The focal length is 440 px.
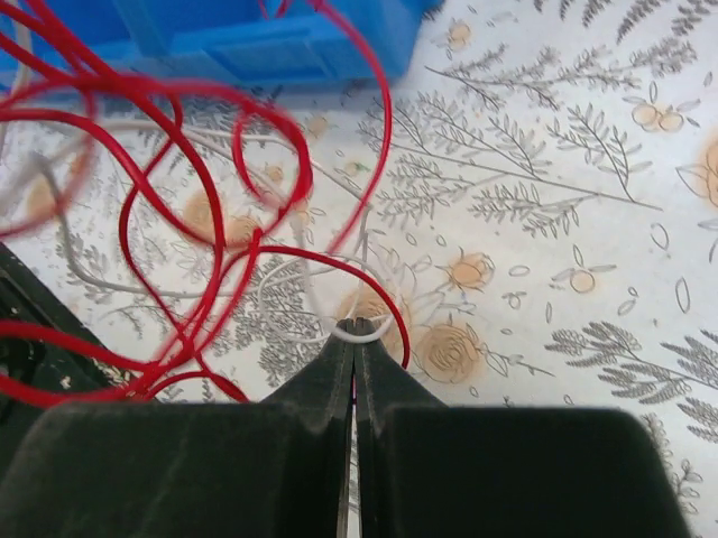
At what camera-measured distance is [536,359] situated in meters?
0.183

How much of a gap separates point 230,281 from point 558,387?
0.614 ft

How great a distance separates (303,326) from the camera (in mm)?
238

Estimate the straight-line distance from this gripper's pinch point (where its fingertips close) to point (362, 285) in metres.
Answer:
0.080

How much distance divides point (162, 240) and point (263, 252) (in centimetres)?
9.3

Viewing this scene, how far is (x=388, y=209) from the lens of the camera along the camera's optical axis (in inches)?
9.11

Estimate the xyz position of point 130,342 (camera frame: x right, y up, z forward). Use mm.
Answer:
(-155, -46, 297)

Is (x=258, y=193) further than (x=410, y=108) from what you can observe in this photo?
Yes

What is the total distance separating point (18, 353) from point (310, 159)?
29.1cm

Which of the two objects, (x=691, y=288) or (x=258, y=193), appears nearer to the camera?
(x=691, y=288)

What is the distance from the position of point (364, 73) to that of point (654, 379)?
0.619 ft

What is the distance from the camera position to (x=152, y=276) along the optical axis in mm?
302

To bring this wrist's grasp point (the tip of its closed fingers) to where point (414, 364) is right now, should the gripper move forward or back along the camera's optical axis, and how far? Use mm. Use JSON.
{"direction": "forward", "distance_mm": 57}

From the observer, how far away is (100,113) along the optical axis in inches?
15.04

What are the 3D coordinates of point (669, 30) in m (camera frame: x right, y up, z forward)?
(0.135, 0.106, 0.190)

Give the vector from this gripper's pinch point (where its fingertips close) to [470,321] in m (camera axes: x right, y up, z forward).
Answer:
(0.052, -0.002, 0.050)

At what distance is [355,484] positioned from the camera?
9.1 centimetres

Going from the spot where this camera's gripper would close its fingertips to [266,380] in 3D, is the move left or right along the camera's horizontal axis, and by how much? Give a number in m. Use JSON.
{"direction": "left", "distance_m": 0.049}

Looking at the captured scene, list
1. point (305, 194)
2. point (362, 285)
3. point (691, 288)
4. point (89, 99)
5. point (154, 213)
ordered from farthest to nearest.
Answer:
point (89, 99) → point (154, 213) → point (305, 194) → point (362, 285) → point (691, 288)

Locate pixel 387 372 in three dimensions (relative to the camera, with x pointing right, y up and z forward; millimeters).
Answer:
(6, -22, 97)

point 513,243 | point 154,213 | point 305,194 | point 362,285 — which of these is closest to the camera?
point 513,243

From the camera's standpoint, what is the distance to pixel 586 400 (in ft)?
0.564

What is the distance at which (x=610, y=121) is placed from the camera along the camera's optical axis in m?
0.192

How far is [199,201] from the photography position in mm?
298

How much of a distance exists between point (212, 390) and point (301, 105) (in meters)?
0.182

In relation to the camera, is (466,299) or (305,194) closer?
(466,299)

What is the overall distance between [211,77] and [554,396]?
26.0cm
